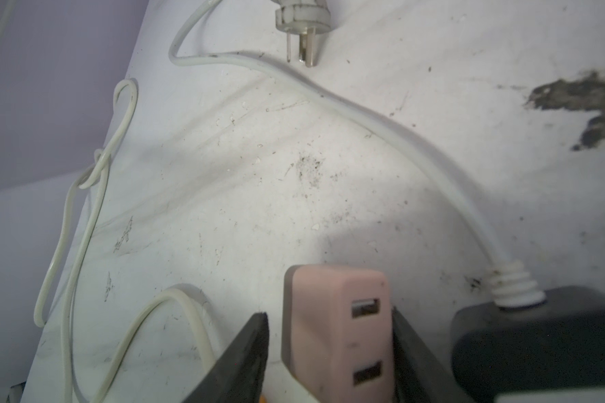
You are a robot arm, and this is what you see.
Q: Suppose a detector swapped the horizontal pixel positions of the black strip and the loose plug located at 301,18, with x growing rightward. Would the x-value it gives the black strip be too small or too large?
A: too small
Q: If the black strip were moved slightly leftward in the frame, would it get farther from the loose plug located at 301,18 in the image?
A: no
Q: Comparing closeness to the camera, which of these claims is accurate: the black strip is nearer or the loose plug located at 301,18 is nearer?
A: the black strip is nearer
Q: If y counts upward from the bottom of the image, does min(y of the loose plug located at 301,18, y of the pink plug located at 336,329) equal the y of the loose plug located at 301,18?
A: no
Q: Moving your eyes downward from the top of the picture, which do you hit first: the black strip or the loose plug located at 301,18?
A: the loose plug
